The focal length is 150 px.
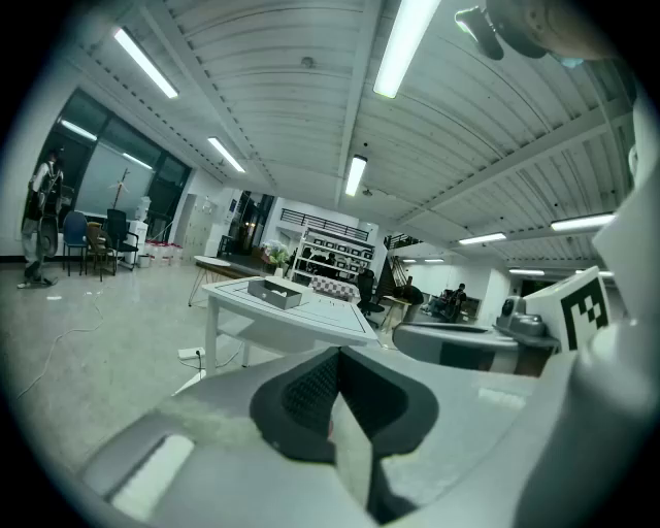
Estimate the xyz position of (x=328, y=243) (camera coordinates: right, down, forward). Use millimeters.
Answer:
(-93, -519, 3719)

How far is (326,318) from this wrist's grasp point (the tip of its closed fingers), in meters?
0.61

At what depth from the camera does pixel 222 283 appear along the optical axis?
26.81 inches

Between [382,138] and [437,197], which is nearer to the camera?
[382,138]

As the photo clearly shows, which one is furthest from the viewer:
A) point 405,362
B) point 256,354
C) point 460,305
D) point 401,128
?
point 460,305

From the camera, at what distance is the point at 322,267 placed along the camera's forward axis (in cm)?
376.9

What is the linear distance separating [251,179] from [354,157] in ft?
10.74

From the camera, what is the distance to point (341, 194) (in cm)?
349.4

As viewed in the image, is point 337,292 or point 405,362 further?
point 337,292

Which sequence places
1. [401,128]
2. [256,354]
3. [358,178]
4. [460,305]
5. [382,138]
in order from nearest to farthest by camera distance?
[256,354]
[401,128]
[382,138]
[358,178]
[460,305]

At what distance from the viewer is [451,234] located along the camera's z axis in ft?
11.69

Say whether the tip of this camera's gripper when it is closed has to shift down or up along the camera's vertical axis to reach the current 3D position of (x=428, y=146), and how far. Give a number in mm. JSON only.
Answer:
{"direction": "up", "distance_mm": 1570}

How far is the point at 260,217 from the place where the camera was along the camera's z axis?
4.35m

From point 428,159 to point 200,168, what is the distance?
16.083 ft

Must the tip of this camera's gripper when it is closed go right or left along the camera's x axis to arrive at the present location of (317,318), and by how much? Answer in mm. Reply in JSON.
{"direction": "left", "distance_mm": 74}

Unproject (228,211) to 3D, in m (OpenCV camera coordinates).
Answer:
(-3.174, -1.638, 4.104)

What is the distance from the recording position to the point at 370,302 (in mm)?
2947

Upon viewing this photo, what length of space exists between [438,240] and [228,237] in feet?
20.60

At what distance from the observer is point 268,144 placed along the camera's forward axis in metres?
2.26

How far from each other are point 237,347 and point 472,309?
5740 millimetres

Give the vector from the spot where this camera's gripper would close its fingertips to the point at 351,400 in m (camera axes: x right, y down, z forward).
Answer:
(0.004, 0.037, -0.026)

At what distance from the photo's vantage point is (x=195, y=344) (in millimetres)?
1021

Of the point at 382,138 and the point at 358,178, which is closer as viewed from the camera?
the point at 382,138

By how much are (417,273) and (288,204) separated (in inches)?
186.41

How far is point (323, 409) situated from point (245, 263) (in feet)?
16.55

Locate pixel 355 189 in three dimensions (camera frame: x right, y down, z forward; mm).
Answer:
(401, -1334, 2544)

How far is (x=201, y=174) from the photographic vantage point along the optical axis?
9.772 feet
